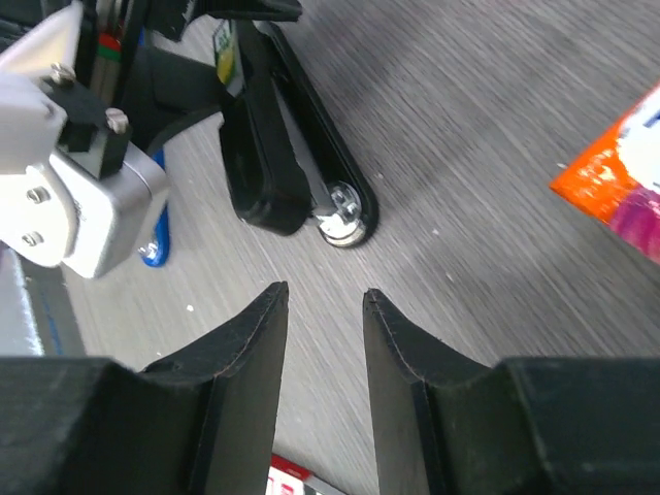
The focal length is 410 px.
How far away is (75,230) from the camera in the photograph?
11.7 cm

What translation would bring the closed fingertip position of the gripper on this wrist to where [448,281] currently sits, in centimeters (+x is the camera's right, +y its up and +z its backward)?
(5.6, 0.2, -3.6)

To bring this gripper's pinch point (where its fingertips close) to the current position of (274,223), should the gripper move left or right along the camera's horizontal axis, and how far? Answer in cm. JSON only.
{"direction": "left", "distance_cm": 2.1}

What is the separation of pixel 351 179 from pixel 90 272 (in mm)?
128

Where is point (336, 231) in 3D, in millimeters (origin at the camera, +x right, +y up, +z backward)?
(3, 8, -215)

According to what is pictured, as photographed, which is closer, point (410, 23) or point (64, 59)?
point (64, 59)

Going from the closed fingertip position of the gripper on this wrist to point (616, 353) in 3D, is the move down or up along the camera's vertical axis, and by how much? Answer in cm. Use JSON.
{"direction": "down", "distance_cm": 2.1}

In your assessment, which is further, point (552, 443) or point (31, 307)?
point (31, 307)

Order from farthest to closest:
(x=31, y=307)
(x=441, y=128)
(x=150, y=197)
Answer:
(x=31, y=307), (x=441, y=128), (x=150, y=197)

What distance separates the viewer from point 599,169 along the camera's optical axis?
0.134 metres

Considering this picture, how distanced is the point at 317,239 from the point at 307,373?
0.079 m

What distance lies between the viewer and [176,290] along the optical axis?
1.044 ft

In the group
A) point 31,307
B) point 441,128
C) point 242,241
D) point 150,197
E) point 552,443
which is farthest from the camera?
point 31,307

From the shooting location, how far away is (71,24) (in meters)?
0.130

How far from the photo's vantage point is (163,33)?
137 mm

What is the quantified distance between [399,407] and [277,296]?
6.8 centimetres

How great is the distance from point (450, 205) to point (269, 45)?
14.8 centimetres

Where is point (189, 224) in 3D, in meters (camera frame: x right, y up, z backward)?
(-0.109, 0.017, -0.308)

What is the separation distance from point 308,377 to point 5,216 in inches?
6.61

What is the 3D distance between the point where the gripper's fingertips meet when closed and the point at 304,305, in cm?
9.1

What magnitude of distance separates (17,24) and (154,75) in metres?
0.073

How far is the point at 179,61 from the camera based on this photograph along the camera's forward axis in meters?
0.228

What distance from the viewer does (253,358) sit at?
8.6 cm

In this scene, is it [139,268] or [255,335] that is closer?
[255,335]

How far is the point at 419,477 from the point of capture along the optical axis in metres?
0.066

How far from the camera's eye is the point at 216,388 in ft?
0.194

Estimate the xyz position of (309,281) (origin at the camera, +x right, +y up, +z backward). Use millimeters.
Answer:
(-13, -20, -236)
